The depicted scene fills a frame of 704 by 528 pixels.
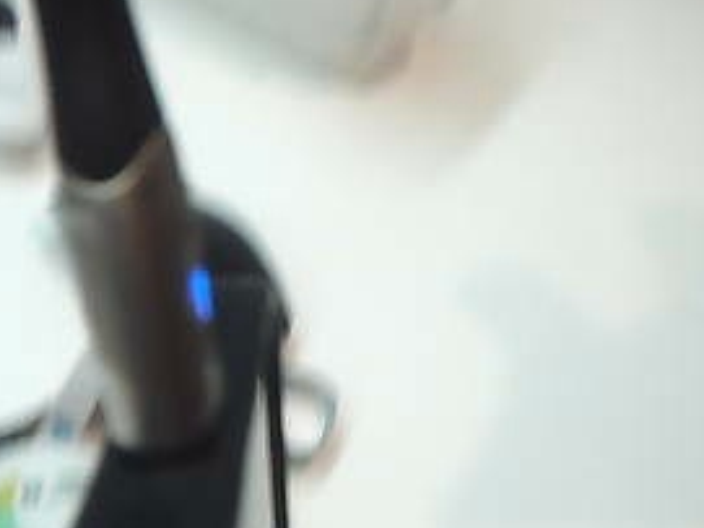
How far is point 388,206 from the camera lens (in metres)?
0.641

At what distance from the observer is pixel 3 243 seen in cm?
52.1

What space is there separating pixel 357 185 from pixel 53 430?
26.6cm

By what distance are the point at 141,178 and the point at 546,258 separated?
593 millimetres

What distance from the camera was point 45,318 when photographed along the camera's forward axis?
0.494 meters

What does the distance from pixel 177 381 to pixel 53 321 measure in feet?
1.401

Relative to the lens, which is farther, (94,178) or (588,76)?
(588,76)

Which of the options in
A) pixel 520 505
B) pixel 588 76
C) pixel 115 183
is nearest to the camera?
pixel 115 183

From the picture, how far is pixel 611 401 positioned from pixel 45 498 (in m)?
0.320

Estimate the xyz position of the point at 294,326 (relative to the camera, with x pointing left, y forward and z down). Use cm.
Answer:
(2.6, 54.2, 2.9)

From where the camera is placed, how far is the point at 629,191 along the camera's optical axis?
74.2cm

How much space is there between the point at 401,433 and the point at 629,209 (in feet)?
0.921

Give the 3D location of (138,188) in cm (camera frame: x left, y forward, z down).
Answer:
(1.3, 7.4, -0.5)

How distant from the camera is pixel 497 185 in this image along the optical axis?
69.5cm

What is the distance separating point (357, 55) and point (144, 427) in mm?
642

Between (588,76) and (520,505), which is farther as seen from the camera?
(588,76)

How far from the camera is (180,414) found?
83 mm

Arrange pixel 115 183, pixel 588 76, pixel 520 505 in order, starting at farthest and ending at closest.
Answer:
pixel 588 76
pixel 520 505
pixel 115 183

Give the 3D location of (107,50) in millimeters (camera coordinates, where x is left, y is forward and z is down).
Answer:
(15, 72, -13)

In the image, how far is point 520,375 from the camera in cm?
56.9

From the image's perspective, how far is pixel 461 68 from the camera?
0.790m

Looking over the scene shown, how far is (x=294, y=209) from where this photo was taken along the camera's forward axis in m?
0.612
